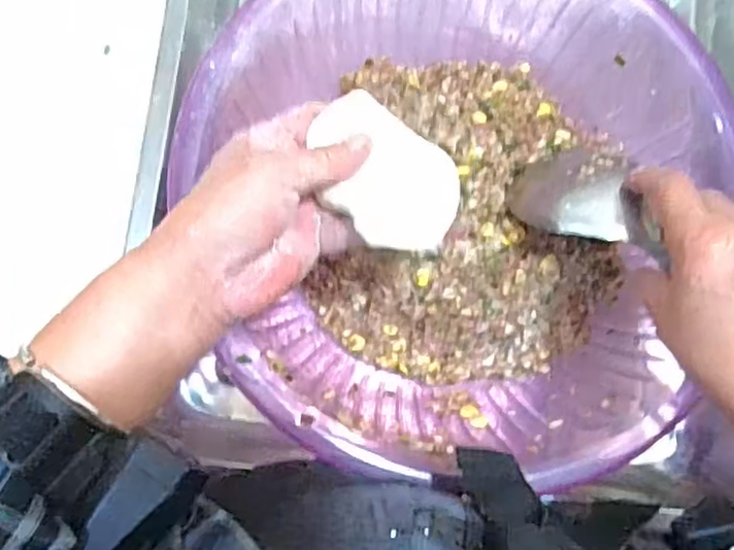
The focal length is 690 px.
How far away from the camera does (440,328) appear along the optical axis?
1.466ft

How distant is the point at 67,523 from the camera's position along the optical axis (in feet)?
0.863

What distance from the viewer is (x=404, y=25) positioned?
561mm

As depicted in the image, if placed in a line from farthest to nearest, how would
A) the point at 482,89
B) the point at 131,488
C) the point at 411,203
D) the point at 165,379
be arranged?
the point at 482,89, the point at 411,203, the point at 165,379, the point at 131,488

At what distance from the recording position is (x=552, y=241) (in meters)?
0.436

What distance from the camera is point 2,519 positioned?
249 mm

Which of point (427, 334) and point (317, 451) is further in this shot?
point (427, 334)

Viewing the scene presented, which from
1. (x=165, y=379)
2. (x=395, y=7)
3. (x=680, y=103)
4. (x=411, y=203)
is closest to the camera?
(x=165, y=379)

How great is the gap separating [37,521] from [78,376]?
0.186ft

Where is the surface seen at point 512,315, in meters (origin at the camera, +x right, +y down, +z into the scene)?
(0.094, 0.026, 0.448)

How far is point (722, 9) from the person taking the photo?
504mm

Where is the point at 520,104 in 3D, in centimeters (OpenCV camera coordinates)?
(9.6, -10.7, 43.8)

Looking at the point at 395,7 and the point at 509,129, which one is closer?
the point at 509,129

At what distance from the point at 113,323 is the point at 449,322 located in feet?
0.722

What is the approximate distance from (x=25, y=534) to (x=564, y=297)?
12.81 inches

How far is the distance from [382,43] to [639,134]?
0.225 metres

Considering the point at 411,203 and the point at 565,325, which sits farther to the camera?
the point at 565,325

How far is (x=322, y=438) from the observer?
1.100ft

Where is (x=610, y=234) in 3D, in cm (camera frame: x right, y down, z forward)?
(13.6, -2.3, 38.9)

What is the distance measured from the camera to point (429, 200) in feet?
1.132

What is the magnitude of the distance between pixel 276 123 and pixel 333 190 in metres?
0.048

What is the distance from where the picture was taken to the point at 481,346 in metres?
0.451

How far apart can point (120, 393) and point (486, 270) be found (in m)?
0.234
